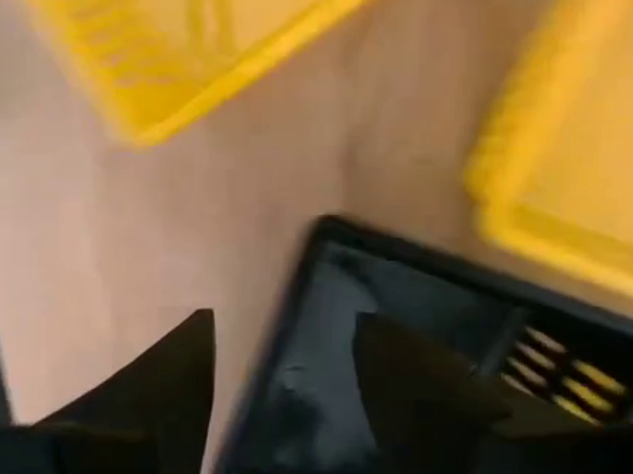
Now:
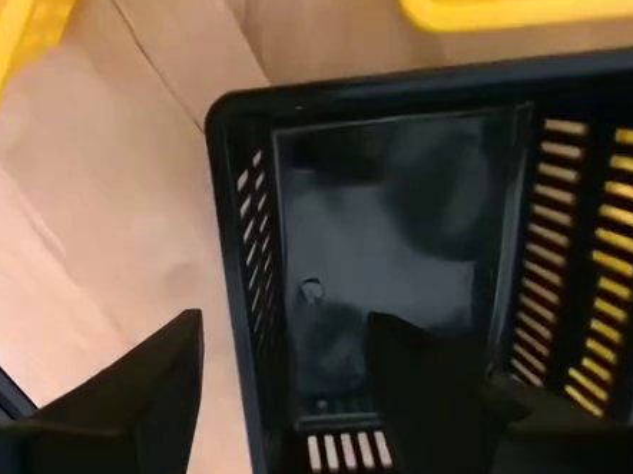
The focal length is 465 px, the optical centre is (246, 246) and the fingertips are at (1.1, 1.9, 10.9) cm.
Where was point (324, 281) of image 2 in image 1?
[308, 370]
